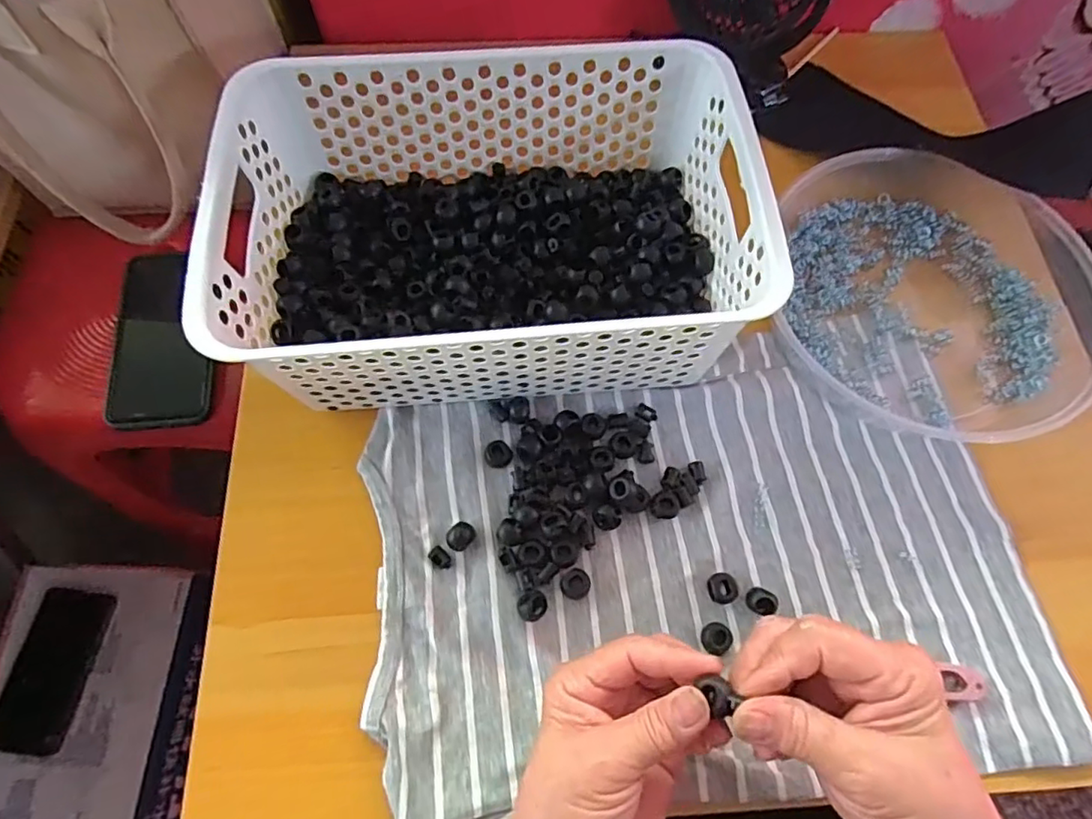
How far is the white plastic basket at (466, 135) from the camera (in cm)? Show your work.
Edges: (189, 247), (782, 220)
Actual size ≈ 38.0 cm
Size in pixels = √((782 - 189)² + (247 - 220)²) = 594 px
Focal length ≈ 600 px
Depth = focal length × actual size / size in pixels = 600 × 38.0 / 594 = 38.4 cm
